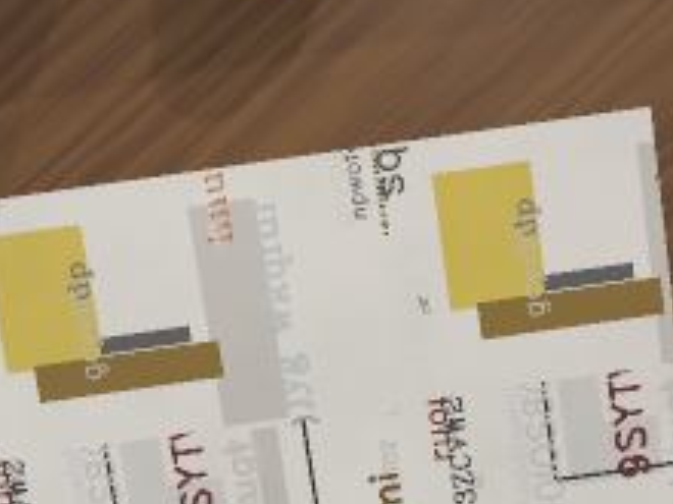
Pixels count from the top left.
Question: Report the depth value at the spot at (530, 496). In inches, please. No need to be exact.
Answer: 14 inches

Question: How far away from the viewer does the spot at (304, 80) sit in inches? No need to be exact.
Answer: 14 inches

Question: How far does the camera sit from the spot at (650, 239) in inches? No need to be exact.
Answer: 14 inches

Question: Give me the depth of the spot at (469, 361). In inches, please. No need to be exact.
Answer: 14 inches

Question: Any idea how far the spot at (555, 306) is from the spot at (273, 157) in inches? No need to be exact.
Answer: 4 inches

